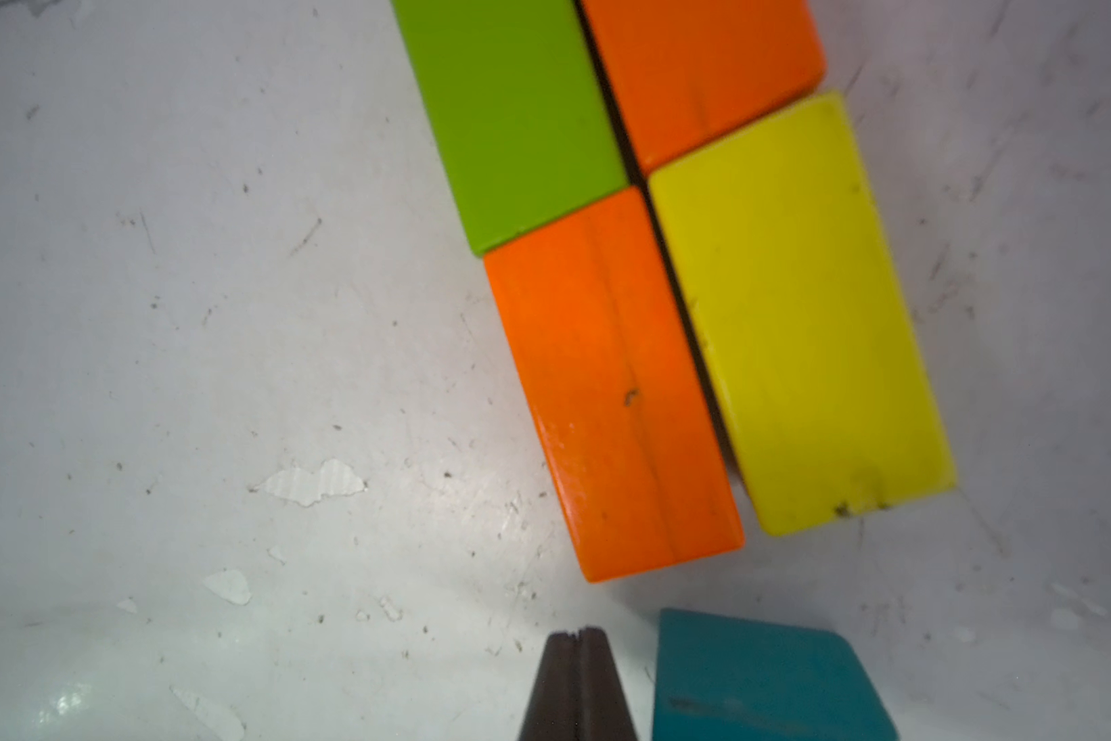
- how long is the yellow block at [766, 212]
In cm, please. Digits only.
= 5.9
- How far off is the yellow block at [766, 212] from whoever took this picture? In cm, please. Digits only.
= 7.0
